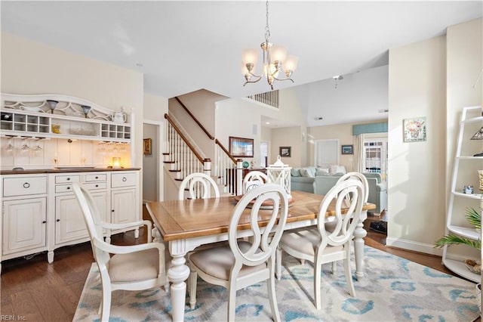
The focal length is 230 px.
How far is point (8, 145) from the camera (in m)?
2.588
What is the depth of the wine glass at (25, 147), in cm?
269.3
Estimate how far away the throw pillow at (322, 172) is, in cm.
572.3
